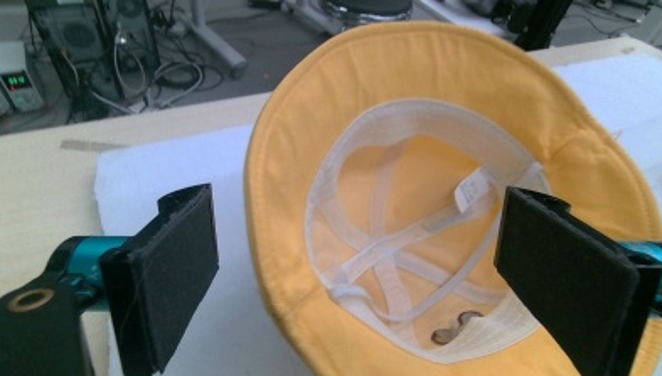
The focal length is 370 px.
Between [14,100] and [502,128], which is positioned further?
[14,100]

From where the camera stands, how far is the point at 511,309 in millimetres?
208

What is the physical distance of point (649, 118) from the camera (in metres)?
0.453

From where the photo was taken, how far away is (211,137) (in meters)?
0.321

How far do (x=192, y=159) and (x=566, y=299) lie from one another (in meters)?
0.280

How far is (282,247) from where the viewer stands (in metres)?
0.132

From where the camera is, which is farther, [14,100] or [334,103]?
[14,100]

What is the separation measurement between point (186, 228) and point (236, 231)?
18.4 cm

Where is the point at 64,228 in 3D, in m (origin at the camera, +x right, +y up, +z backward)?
(-0.195, -0.030, -0.260)

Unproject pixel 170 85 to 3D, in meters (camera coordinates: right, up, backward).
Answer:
(-0.625, 0.401, -1.402)

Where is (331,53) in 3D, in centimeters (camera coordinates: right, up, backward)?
(0.0, 6.3, -17.1)

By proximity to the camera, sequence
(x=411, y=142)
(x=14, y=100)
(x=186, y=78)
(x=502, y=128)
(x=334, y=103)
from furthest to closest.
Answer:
(x=186, y=78)
(x=14, y=100)
(x=411, y=142)
(x=502, y=128)
(x=334, y=103)

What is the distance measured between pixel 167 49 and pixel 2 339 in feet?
5.797

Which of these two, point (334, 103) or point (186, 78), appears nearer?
point (334, 103)

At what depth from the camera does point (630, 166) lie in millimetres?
214

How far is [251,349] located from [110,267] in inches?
6.49

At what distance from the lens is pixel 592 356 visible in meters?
0.072

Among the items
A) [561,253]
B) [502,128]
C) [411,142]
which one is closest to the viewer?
[561,253]

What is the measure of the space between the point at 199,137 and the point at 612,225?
302mm

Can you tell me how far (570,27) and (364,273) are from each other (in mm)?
2963

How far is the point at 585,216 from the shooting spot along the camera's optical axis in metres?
0.217

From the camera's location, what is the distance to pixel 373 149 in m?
0.254

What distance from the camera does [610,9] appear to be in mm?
2814
